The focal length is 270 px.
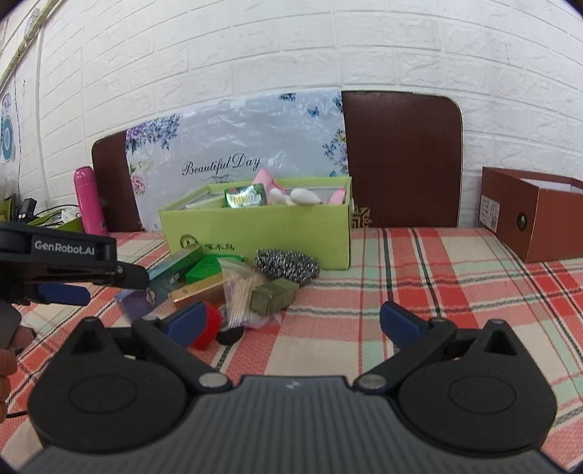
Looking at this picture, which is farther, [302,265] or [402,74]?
[402,74]

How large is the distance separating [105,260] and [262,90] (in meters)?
0.43

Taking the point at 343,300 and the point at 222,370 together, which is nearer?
the point at 222,370

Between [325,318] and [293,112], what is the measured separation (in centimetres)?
34.0

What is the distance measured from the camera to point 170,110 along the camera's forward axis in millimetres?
494

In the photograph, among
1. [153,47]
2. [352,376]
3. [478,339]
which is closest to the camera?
[478,339]

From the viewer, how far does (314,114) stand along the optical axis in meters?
0.43

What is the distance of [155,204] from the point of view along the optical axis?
0.56m

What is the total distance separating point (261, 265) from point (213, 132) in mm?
298

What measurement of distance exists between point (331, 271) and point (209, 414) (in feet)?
1.02

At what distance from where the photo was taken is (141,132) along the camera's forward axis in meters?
0.50

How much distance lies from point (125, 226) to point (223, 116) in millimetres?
394

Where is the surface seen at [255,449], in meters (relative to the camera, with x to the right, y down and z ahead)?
(-0.007, 0.037, 0.037)

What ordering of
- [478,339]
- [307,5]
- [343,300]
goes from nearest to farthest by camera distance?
[478,339]
[343,300]
[307,5]

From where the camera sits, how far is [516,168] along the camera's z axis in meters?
0.39

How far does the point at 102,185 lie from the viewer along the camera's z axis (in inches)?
22.99

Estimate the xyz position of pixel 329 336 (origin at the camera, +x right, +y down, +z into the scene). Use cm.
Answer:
(3.4, 9.3, 24.2)

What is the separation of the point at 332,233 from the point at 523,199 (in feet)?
0.94

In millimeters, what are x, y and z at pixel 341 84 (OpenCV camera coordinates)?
(85, -268, 418)

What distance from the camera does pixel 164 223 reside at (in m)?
0.38

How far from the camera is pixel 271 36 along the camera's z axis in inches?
15.83

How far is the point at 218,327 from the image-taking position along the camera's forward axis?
0.23 metres
